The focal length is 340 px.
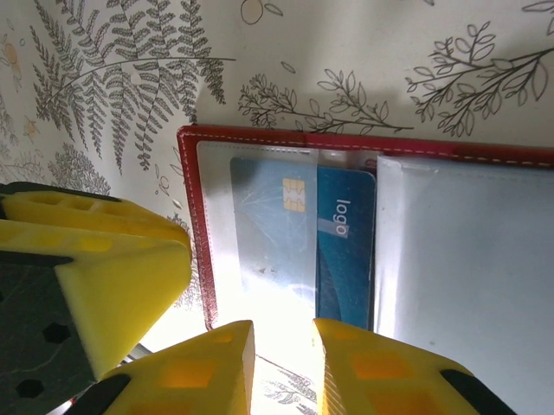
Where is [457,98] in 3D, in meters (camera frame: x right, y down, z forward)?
(0.044, -0.027, 0.083)

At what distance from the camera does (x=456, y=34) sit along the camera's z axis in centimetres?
7.9

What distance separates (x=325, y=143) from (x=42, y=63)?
175 millimetres

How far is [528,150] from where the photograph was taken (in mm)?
78

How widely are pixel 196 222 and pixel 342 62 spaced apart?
0.310 ft

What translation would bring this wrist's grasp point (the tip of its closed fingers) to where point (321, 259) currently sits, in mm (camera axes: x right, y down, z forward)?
(14, -17, 26)

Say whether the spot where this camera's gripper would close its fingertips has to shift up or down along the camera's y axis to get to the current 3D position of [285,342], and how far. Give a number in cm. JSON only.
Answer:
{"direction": "down", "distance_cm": 2.6}

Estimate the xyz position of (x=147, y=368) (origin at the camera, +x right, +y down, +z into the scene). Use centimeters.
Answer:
(-2.6, 3.2, 6.6)

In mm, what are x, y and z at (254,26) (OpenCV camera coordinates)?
(-8, -57, 107)

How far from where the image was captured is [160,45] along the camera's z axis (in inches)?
5.18

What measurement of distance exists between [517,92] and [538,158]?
16 mm

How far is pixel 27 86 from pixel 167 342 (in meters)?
0.182

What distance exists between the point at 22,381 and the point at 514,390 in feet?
0.429

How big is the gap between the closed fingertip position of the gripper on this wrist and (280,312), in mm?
53

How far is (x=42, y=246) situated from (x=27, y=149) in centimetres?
19.1

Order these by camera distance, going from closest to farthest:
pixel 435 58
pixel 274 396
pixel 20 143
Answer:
pixel 435 58
pixel 274 396
pixel 20 143

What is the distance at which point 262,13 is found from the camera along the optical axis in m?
0.104

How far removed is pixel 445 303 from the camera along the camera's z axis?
0.309 feet

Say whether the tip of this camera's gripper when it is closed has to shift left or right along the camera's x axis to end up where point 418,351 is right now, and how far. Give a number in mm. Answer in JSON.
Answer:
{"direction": "right", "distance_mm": 28}

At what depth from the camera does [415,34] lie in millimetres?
83

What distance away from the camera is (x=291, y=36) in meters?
0.101

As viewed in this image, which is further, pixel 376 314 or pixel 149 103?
pixel 149 103

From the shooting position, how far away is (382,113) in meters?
0.095

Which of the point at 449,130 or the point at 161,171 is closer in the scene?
the point at 449,130

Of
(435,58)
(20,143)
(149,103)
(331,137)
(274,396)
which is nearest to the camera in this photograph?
(435,58)

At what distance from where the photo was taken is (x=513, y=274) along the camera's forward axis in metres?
0.084
